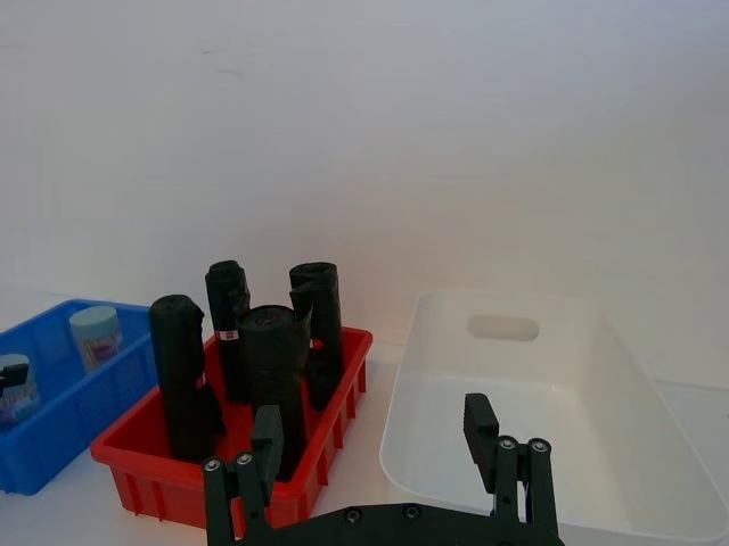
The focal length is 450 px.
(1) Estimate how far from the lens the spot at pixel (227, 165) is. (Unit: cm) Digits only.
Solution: 59.6
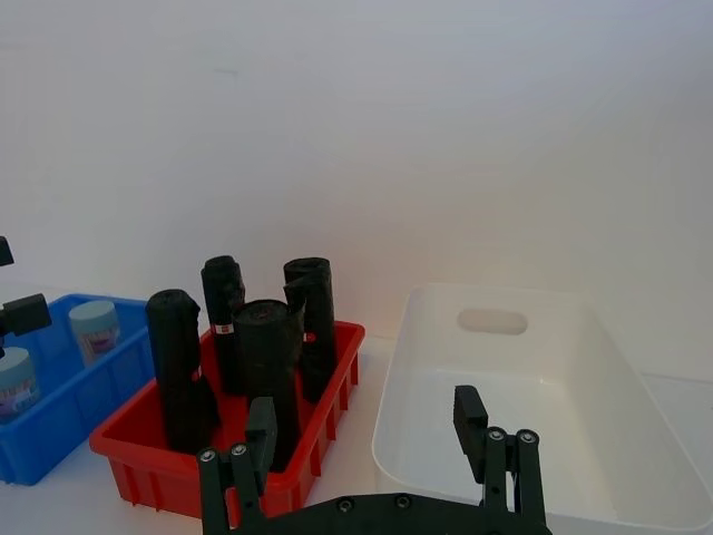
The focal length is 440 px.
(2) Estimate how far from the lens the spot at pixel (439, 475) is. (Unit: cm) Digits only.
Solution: 40.5
